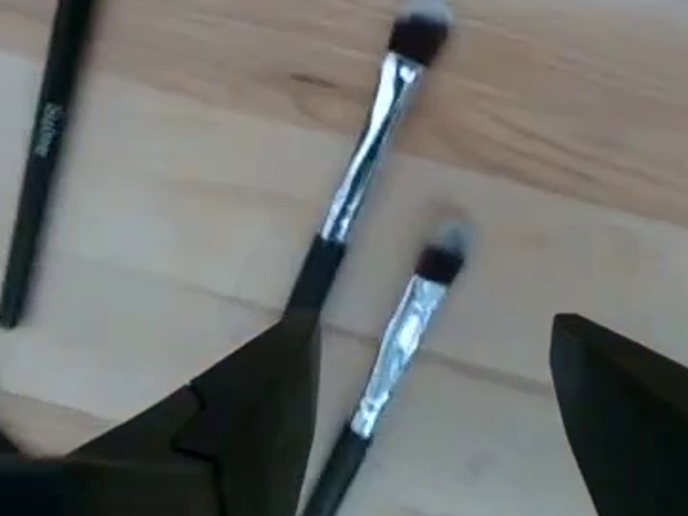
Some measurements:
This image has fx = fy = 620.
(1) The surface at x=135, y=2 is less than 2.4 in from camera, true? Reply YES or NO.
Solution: NO
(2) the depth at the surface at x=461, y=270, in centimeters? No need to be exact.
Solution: Approx. 14 cm
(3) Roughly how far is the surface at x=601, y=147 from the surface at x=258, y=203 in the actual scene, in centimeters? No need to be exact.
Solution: Approx. 8 cm
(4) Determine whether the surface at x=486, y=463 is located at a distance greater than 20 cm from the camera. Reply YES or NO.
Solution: NO
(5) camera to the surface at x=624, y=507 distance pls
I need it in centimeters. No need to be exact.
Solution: Approx. 8 cm
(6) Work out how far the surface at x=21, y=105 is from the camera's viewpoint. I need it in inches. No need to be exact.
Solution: Approx. 6 in
